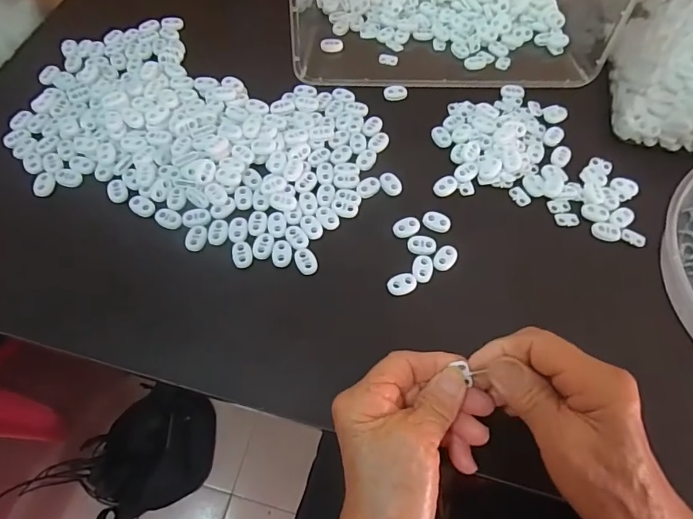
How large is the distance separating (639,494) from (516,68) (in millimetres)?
398

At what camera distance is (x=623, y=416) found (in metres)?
0.222

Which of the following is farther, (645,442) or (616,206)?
(616,206)

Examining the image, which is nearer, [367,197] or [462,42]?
[367,197]

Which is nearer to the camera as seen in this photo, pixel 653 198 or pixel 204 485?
pixel 653 198

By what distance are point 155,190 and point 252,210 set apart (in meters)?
0.085

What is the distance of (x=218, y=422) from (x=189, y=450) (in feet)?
0.262

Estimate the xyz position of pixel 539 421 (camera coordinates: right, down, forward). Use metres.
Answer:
(0.102, 0.086, 0.242)

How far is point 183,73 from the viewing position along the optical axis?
433mm

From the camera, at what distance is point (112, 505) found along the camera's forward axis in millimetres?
916

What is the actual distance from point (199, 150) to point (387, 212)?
0.563 ft

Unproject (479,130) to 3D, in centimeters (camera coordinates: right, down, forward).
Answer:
(12.1, -11.9, 41.8)

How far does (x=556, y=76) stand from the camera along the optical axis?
0.462m

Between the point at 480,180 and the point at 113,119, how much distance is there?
0.329 meters

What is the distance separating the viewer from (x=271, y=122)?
40.4cm

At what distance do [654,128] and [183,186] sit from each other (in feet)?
1.374

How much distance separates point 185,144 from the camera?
1.287 ft

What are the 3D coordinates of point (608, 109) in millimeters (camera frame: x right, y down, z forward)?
(254, -146, 447)

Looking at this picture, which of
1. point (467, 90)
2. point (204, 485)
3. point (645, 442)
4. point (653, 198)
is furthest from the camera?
point (204, 485)

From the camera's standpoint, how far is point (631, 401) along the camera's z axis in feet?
0.738

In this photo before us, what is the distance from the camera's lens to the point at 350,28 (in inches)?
19.00

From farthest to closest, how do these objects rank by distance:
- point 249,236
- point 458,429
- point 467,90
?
point 467,90
point 249,236
point 458,429

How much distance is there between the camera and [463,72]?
1.511 feet
